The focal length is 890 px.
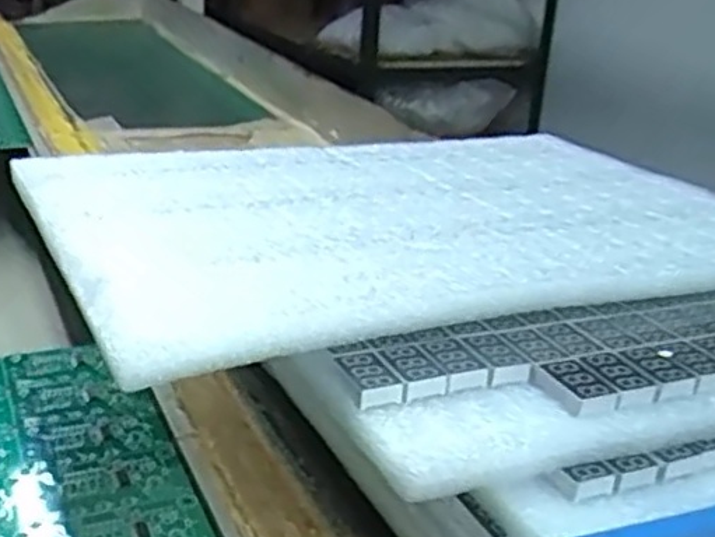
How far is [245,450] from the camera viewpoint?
1.218 ft

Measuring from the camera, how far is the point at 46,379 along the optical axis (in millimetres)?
440

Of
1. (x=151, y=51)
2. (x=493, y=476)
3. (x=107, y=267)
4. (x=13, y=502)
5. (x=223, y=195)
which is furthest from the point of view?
(x=151, y=51)

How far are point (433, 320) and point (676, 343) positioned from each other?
85mm

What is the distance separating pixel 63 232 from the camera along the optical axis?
0.338 meters

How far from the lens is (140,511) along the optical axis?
0.346 metres

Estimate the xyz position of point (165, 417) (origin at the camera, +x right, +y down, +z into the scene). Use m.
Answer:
(-0.089, 0.069, 0.407)

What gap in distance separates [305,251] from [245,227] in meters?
0.035

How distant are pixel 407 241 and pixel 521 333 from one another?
0.208ft

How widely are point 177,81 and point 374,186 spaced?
957 millimetres

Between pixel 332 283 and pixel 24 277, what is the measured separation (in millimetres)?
608

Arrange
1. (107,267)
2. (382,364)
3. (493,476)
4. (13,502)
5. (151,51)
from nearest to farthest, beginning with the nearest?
1. (493,476)
2. (382,364)
3. (107,267)
4. (13,502)
5. (151,51)

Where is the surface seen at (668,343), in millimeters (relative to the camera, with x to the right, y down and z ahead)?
(105, 26, 305)

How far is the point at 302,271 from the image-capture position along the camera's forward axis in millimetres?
311

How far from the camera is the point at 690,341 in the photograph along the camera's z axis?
1.012 feet

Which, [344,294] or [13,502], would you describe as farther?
[13,502]

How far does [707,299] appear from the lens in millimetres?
338

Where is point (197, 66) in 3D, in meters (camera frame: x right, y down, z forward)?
(-0.234, -0.294, 1.312)

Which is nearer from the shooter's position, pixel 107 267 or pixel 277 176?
pixel 107 267

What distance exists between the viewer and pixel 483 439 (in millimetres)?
253

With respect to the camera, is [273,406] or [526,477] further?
[273,406]

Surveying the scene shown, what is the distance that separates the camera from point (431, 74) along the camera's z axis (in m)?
2.777

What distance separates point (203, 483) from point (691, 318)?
7.88 inches
